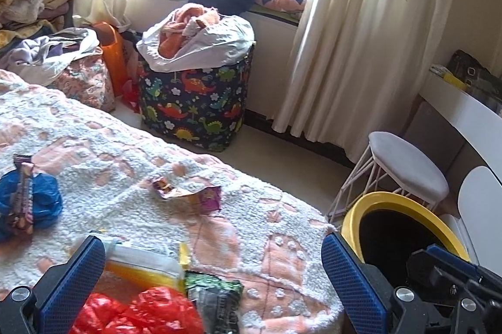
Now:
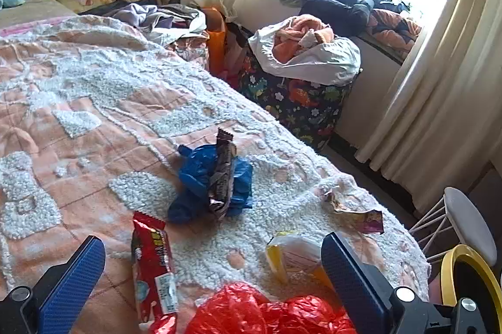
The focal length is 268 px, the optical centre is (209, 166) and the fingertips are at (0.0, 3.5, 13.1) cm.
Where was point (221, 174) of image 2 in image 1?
[15, 194]
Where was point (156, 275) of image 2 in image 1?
out of view
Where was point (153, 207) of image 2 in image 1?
out of view
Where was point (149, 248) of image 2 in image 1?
out of view
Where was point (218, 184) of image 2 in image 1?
[14, 203]
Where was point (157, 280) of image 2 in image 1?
out of view
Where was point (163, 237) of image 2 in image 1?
out of view
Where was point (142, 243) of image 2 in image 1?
out of view
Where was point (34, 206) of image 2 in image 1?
out of view
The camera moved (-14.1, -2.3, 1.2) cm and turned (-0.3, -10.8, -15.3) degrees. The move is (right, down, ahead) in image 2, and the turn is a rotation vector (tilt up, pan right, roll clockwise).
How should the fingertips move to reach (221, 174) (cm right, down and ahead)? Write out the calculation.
Match in image 1: (15, 194)
Lens distortion: too large to triangulate
Depth by eye ≈ 20.5 cm
Right of the camera = (x − centre x) × depth / focal length = (221 − 209) × 20.5 / 268 = 0.9 cm
Down from the camera = (y − centre y) × depth / focal length = (174 − 166) × 20.5 / 268 = 0.6 cm
Offset = (right, down, depth) − fingertips = (0.9, 0.6, 20.5) − (0.0, 3.5, 13.1) = (0.9, -2.9, 7.4) cm
Would closing now pinch that exact spot? no
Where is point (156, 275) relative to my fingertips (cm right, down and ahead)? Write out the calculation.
Match in image 1: out of view, so can't triangulate
Depth by eye ≈ 14.5 cm
Right of the camera ≈ -3.1 cm
Down from the camera ≈ 6.4 cm
Offset = (right, down, depth) − fingertips = (-3.1, 6.4, 14.5) − (0.0, 3.5, 13.1) = (-3.1, 2.9, 1.4) cm
Would closing now pinch that exact spot? no
